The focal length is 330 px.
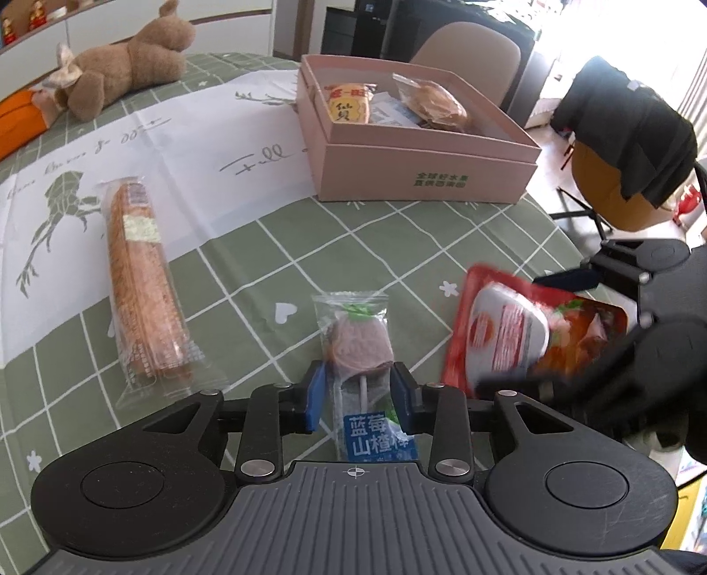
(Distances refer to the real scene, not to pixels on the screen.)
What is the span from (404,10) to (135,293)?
2.440 m

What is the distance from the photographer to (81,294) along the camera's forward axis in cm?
16.8

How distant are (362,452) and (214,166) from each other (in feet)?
0.835

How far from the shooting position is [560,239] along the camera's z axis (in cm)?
28.1

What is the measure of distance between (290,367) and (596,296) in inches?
10.53

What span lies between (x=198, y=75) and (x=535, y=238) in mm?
526

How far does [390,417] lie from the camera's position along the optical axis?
0.140 meters

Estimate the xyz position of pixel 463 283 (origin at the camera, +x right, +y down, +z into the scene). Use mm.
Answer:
(77, -6, 224)

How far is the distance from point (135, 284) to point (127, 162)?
0.196 meters

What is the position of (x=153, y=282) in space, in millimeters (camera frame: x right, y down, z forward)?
(-107, -5, 153)

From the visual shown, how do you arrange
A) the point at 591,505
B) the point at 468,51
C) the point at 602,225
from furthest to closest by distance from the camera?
the point at 602,225 > the point at 468,51 > the point at 591,505

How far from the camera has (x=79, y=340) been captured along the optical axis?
15.1 centimetres

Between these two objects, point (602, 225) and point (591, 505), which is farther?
point (602, 225)

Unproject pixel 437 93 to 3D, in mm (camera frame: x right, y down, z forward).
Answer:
(90, -212, 300)

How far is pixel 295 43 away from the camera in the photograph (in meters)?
2.448

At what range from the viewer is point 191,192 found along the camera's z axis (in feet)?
0.776

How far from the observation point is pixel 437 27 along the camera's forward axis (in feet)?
5.115

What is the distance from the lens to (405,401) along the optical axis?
10.7 centimetres

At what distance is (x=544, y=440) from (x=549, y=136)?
3462 mm

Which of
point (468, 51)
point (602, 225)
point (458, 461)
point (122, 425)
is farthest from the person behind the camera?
point (602, 225)

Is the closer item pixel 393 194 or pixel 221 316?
pixel 221 316

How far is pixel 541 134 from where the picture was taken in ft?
8.213

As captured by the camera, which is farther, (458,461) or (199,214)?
(199,214)
